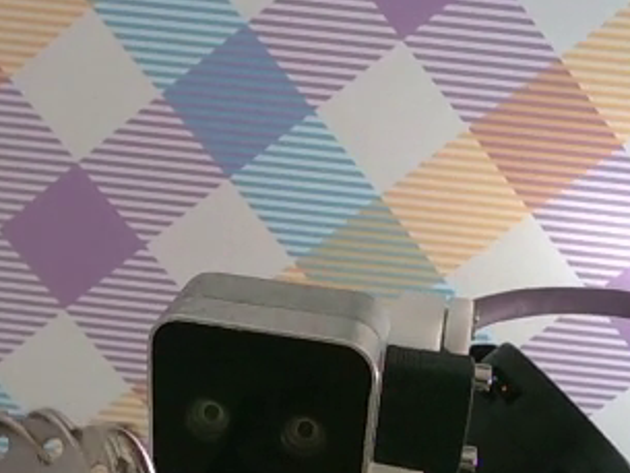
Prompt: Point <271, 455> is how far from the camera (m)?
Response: 0.154 m

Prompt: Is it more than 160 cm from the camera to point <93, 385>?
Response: no

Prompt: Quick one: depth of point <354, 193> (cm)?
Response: 68.1 cm

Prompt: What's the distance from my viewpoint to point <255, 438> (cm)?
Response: 15.4 cm

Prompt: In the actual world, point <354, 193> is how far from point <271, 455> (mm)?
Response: 534 mm

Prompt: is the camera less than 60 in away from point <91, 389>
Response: yes

